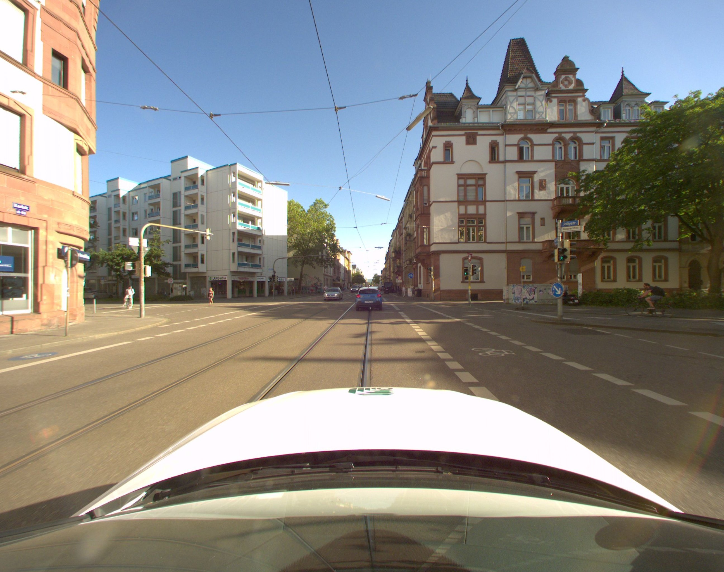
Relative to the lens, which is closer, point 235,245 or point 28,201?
point 28,201

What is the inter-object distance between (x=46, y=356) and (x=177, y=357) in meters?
3.24

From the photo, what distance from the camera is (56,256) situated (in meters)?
9.83

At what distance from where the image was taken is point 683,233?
84.9ft

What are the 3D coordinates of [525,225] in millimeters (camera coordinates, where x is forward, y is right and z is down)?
(26418, 15479, -5669)

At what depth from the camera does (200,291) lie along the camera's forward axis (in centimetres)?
3913

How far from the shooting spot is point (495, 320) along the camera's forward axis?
1155 centimetres

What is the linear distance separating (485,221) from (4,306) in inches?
1184

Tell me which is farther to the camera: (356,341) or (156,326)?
(156,326)

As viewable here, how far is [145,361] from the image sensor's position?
571 cm

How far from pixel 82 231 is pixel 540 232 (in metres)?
32.1

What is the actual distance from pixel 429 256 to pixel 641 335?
20506mm

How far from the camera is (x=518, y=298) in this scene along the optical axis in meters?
21.9

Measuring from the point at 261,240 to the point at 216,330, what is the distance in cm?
3384

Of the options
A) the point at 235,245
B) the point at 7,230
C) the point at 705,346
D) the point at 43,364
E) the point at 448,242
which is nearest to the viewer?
the point at 43,364

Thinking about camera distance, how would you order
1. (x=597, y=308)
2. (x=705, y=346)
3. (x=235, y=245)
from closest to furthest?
(x=705, y=346), (x=597, y=308), (x=235, y=245)

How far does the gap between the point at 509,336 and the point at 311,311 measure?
11.4 meters

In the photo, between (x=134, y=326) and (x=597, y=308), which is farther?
(x=597, y=308)

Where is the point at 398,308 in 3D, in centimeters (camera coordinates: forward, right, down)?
(1819, 209, 158)

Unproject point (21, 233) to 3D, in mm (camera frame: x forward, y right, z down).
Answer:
(9174, -11709, -1711)

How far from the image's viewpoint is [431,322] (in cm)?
1101

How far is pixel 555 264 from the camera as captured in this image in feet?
85.7

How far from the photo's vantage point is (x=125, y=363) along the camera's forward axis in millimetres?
5526
